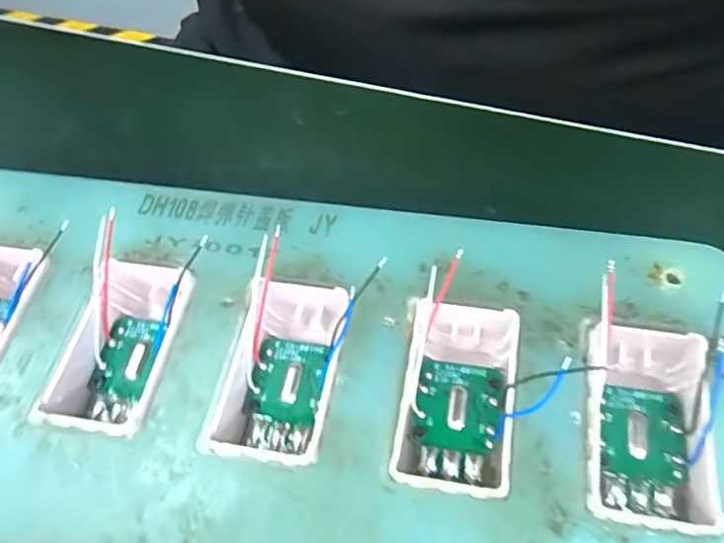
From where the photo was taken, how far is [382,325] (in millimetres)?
107

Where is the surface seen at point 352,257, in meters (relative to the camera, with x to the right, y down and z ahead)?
(-0.002, -0.003, 0.114)

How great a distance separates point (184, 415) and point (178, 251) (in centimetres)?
3.4

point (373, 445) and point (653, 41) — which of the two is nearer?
point (373, 445)

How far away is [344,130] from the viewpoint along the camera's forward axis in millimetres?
168

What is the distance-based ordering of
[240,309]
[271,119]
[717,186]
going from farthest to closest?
1. [271,119]
2. [717,186]
3. [240,309]

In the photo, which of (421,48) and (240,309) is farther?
(421,48)

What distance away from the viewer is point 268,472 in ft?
0.33

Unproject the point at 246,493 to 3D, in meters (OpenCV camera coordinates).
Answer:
(-0.019, 0.036, 0.098)

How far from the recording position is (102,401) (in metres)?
0.12

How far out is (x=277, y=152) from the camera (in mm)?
167

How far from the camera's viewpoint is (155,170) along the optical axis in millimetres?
171

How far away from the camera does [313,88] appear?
17.5cm

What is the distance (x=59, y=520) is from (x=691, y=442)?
0.350 feet

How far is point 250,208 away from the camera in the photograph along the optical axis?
0.12 meters

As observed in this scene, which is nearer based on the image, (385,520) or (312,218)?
(385,520)

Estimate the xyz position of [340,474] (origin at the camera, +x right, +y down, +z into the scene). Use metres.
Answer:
(-0.003, 0.033, 0.097)

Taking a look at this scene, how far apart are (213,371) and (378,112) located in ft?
0.32

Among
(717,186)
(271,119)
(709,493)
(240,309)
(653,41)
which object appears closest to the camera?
(709,493)

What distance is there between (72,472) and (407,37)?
0.18 m

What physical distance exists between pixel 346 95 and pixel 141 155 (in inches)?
2.56

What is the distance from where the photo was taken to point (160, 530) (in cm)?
9.8

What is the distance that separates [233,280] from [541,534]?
0.234 feet
